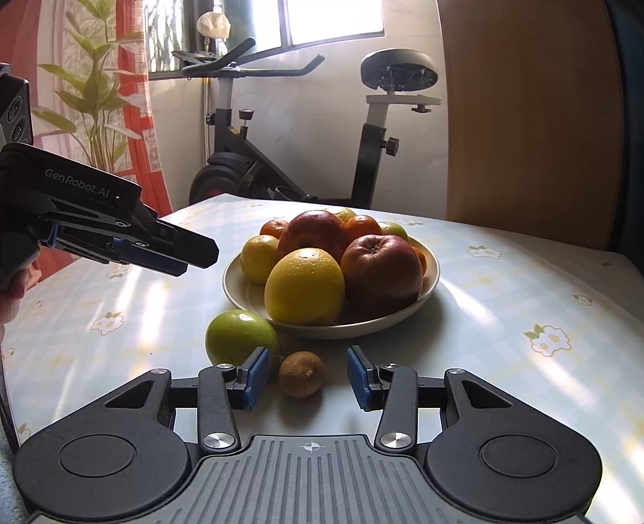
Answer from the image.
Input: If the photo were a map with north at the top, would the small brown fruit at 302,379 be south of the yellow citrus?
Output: yes
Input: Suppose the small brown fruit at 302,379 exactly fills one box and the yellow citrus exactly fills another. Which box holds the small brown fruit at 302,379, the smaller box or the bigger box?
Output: the smaller box
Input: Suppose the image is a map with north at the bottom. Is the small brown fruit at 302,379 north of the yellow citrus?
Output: yes
